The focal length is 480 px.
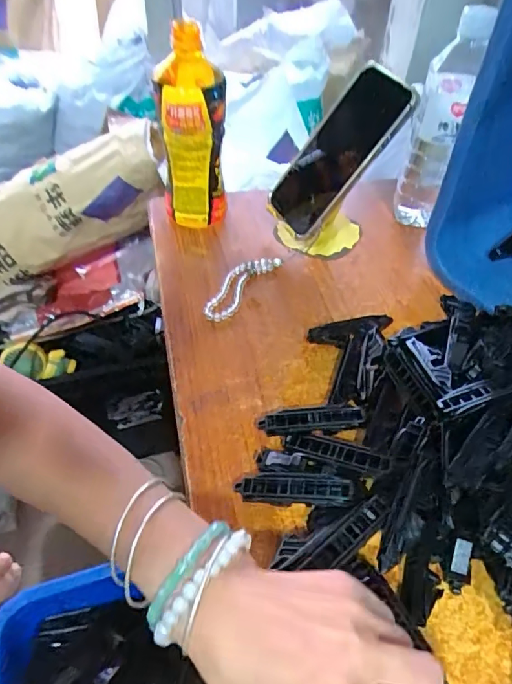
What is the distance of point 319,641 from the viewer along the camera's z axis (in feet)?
0.695

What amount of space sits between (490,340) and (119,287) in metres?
0.611

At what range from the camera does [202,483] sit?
34.1 cm

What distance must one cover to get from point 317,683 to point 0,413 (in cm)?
21.8

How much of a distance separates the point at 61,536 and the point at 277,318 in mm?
692

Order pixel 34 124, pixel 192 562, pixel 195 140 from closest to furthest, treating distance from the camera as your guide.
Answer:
pixel 192 562 < pixel 195 140 < pixel 34 124

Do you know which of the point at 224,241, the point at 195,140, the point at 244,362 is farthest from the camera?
the point at 224,241

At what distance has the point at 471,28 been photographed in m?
0.426

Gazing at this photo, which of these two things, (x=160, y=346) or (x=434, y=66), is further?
(x=160, y=346)

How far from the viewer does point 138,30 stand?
1.104m

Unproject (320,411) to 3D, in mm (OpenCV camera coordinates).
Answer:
(49, 52, 361)

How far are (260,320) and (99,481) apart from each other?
224 millimetres

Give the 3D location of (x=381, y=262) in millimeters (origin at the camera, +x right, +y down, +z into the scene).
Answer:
(139, -88, 528)

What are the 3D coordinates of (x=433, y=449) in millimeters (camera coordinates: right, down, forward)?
(120, 73, 323)

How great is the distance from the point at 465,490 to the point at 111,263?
797mm

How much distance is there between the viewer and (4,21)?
127.4cm

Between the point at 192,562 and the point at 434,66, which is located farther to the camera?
the point at 434,66

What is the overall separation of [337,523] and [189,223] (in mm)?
363

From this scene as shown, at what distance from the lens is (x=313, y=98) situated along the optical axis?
107.5 centimetres

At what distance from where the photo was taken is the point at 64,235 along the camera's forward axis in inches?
30.34

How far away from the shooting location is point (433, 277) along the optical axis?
0.503 metres

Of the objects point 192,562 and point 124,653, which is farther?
point 124,653

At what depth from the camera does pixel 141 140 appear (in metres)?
0.719
